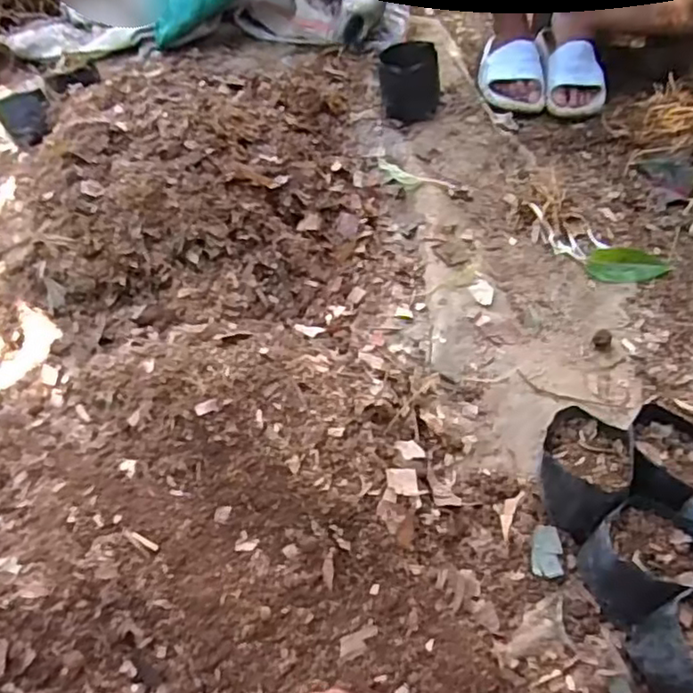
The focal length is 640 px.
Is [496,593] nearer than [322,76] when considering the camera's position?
Yes

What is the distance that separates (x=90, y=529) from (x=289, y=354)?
0.30 meters

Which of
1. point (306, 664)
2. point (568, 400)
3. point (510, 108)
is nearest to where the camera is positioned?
point (306, 664)

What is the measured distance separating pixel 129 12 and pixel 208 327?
1.38m

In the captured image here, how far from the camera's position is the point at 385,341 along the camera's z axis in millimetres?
898

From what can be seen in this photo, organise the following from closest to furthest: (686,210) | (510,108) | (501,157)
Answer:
1. (686,210)
2. (501,157)
3. (510,108)

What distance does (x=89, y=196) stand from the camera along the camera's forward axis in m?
0.93

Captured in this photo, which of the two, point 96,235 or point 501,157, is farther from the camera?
point 501,157

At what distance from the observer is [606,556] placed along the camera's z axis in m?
0.62

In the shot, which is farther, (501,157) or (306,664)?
(501,157)

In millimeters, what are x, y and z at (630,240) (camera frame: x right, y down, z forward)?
(456, -171, 1022)

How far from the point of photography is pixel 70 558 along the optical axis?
25.39 inches

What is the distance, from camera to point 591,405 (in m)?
0.82

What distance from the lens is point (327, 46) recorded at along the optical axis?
4.843 ft

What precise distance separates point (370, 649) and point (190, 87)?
86.6cm

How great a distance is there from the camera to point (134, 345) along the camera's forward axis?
0.86m

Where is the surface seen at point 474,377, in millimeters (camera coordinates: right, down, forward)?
(173, 42, 861)

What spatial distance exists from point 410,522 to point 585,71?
995 mm

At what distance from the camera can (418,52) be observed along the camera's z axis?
3.949ft

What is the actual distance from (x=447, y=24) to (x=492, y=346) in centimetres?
97.1

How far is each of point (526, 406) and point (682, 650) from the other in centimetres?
33.2

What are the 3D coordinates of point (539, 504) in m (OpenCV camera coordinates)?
(0.221, 0.181, 0.727)

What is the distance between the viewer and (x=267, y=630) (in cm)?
62.9
